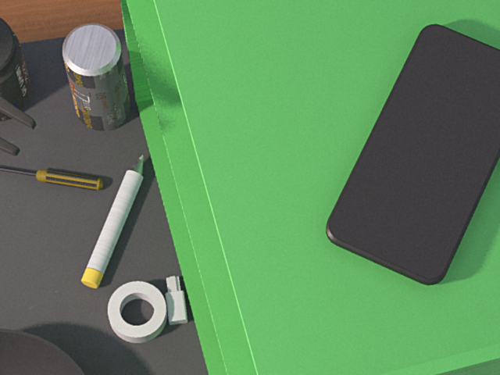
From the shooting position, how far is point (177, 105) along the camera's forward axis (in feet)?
4.284

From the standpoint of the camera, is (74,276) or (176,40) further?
(74,276)

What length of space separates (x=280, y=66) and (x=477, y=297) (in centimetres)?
18.2

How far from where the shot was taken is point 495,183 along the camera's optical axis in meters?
0.973

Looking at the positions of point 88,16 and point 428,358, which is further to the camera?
point 88,16

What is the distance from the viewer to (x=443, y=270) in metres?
0.945

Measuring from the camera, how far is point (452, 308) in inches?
37.24

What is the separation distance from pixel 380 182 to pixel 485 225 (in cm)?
6.6

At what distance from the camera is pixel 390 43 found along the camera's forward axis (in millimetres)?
1006

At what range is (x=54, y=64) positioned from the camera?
5.397 ft

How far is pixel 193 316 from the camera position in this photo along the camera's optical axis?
5.086 feet

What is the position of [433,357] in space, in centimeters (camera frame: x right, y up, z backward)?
(10.3, -9.5, -93.6)

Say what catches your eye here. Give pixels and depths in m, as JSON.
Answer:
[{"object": "marker", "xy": [113, 225], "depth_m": 1.566}]

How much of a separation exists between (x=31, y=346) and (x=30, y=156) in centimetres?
20.6

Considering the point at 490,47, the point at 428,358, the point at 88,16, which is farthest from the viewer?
the point at 88,16

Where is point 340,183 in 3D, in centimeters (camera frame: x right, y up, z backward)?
(5.3, 0.2, -97.3)

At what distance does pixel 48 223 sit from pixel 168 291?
0.136m

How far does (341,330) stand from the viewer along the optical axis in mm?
941
